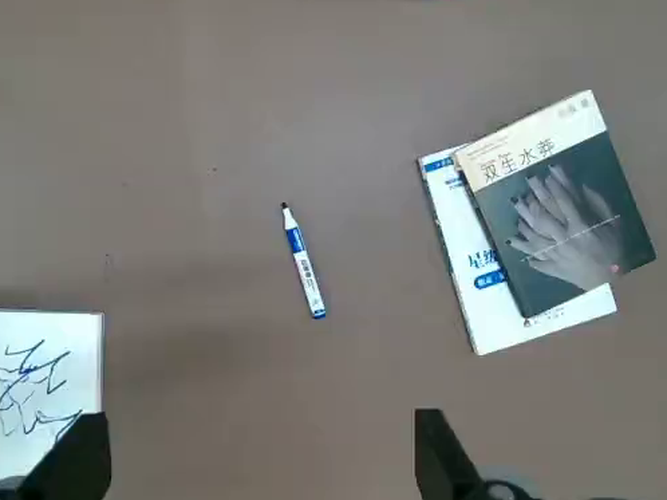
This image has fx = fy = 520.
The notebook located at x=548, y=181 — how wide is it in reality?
16.3 cm wide.

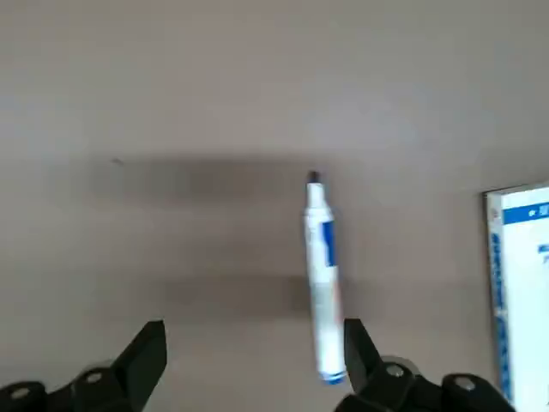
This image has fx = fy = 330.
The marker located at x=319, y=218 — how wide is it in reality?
1.8 cm wide.

